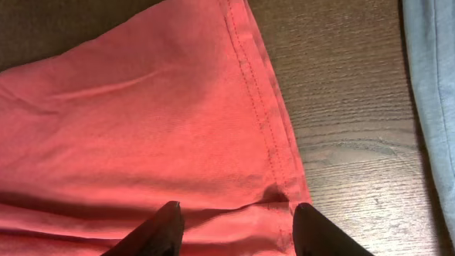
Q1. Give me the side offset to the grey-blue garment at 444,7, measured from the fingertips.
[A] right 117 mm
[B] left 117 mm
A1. [A] right 117 mm

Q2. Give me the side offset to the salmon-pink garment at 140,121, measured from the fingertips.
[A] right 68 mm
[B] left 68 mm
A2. [B] left 68 mm

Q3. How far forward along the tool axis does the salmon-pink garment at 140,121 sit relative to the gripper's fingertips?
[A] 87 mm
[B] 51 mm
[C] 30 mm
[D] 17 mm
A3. [A] 87 mm

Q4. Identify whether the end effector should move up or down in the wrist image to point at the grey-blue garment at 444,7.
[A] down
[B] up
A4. [B] up

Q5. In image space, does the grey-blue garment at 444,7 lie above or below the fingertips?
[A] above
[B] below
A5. [A] above

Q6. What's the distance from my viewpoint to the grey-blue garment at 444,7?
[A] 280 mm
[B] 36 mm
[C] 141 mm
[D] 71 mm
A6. [C] 141 mm

